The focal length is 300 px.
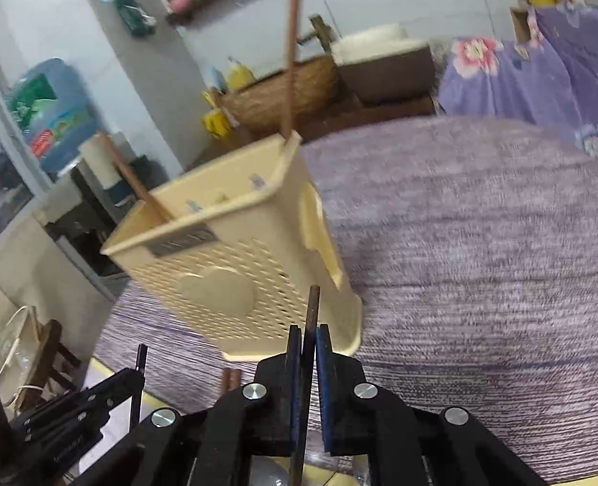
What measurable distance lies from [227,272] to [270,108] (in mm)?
678

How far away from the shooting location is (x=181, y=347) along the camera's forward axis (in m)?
0.293

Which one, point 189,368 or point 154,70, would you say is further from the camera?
point 154,70

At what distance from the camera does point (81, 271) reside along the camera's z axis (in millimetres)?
943

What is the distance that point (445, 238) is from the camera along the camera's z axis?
0.254 metres

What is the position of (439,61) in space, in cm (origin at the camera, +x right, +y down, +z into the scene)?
(34.8, -46.4, 57.9)

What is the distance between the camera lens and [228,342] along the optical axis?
0.210 metres

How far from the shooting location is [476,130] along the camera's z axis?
36.8cm

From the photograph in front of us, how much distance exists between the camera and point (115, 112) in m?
0.804

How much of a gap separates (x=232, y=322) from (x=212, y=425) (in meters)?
0.125

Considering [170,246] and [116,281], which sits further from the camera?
[116,281]

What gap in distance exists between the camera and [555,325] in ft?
0.474

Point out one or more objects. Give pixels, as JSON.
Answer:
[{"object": "brown chopstick", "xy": [309, 314]}]

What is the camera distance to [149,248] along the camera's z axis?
0.460 ft

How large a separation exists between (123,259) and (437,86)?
0.706m

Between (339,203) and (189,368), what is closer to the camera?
(189,368)

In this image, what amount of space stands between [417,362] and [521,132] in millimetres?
364

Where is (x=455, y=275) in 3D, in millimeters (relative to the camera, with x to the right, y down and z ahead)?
(130, 26, 220)
